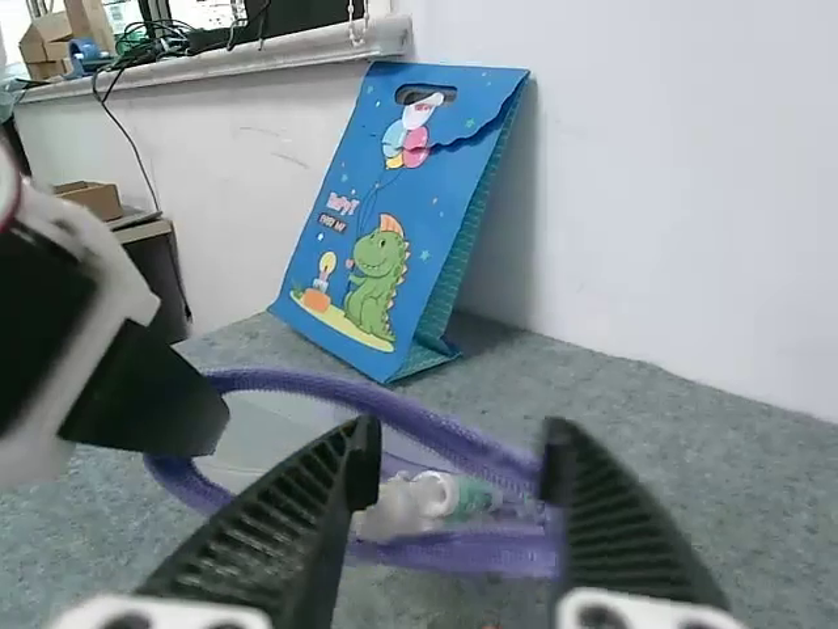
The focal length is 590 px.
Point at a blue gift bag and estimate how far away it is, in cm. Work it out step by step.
Location: (392, 209)
Opposite edges: (353, 366), (432, 65)
Span in pixels = √((432 - 353)² + (366 - 65)²) = 311 px
Real span ≈ 26.9 cm
Depth = focal length × real span / span in pixels = 590 × 26.9 / 311 = 51.0 cm
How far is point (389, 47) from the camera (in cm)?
54.0
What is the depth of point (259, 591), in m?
0.078
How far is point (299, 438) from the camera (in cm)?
40.8
